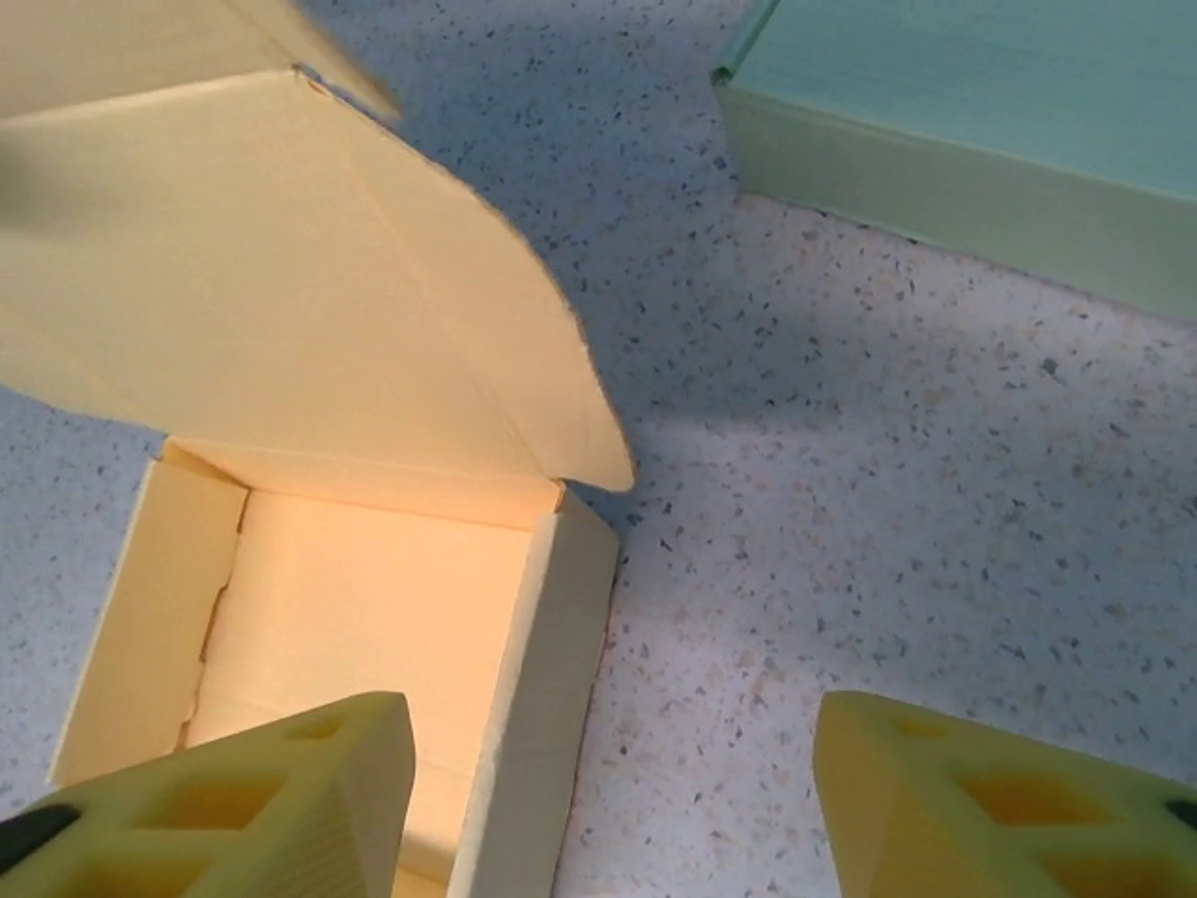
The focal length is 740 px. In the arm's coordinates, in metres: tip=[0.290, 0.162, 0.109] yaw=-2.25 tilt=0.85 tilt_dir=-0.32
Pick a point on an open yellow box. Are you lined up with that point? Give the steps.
Open yellow box: at (356, 599)
Spot straight below the gripper: (759, 715)
Error right in the image: about -0.124 m
Error up in the image: about 0.035 m
Image right, in the arm's axes = (cos(yaw), sin(yaw)) = (cos(-2.25), sin(-2.25)) = (-0.628, -0.778)
Image up, in the arm's axes = (-sin(yaw), cos(yaw)) = (0.778, -0.628)
Move = error right * image right + error up * image up = -0.124 * (-0.628, -0.778) + 0.035 * (0.778, -0.628) = (0.105, 0.074) m
New position = tip + move = (0.290, 0.162) + (0.105, 0.074) = (0.395, 0.236) m
Length of the move = sqrt(0.105^2 + 0.074^2) = 0.128 m
Lined up (within 0.02 m)? 0.128 >= 0.02, so no
